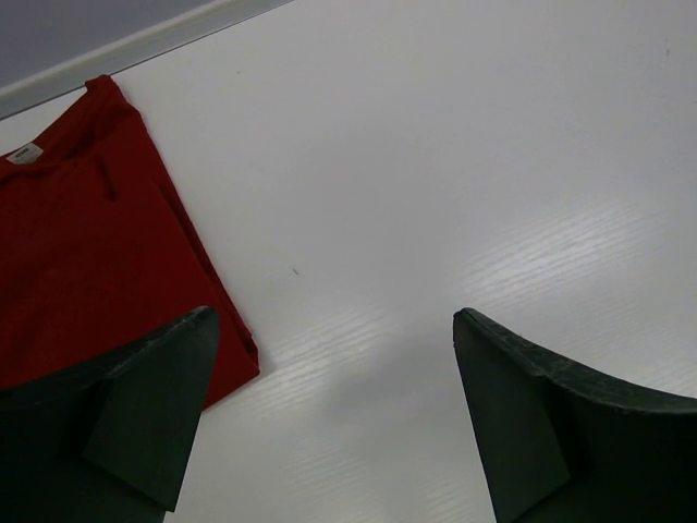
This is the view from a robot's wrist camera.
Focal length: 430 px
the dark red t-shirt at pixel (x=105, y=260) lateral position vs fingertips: 18.3 cm left.
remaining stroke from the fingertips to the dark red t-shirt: 12.7 cm.
